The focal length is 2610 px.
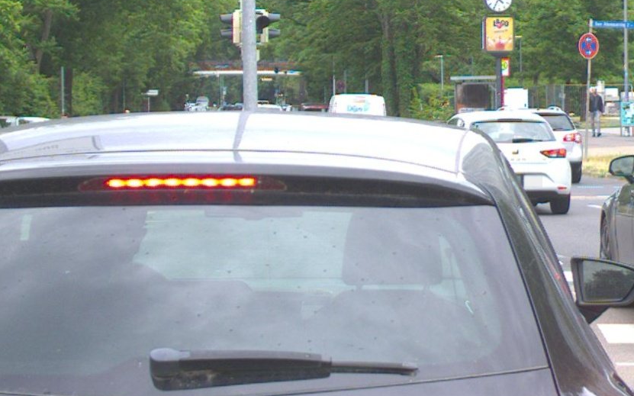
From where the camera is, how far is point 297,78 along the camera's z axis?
4194 centimetres

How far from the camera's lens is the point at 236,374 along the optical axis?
426 centimetres

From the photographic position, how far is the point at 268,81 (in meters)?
41.9

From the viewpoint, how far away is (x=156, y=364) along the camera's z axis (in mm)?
4162

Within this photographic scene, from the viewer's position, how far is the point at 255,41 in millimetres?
46235

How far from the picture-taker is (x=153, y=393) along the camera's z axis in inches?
163
